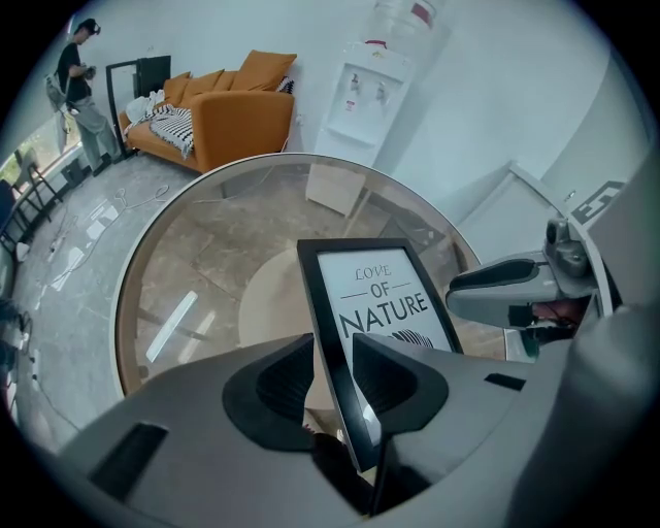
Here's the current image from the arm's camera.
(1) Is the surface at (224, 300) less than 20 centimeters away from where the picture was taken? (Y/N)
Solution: N
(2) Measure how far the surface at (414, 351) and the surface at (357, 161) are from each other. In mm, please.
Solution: 791 millimeters
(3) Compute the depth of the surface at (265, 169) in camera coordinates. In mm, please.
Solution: 281 millimeters
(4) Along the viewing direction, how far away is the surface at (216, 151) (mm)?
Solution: 544 millimeters
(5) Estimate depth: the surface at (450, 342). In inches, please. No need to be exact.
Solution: 5 inches
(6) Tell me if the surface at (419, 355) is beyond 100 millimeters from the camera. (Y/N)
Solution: N
